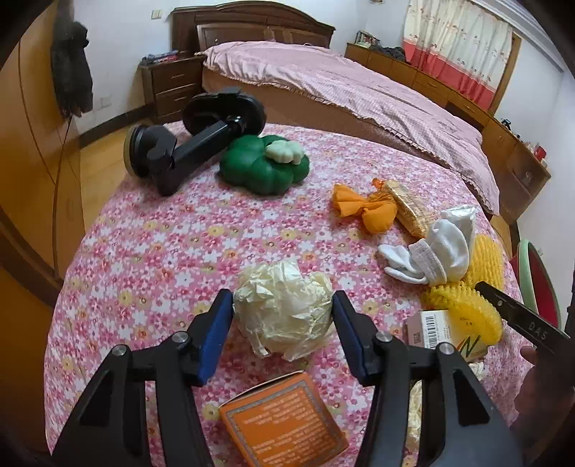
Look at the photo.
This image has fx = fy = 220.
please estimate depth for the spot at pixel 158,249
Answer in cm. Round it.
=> 15 cm.
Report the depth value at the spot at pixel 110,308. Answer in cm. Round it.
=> 12 cm.
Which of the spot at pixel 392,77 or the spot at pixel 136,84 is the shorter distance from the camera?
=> The spot at pixel 136,84.
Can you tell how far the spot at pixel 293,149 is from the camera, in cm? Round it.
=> 20 cm.
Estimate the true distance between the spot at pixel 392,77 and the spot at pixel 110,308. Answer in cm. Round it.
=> 347 cm.
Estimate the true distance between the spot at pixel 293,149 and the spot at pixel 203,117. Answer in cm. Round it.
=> 13 cm.
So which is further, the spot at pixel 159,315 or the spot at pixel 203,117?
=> The spot at pixel 203,117.
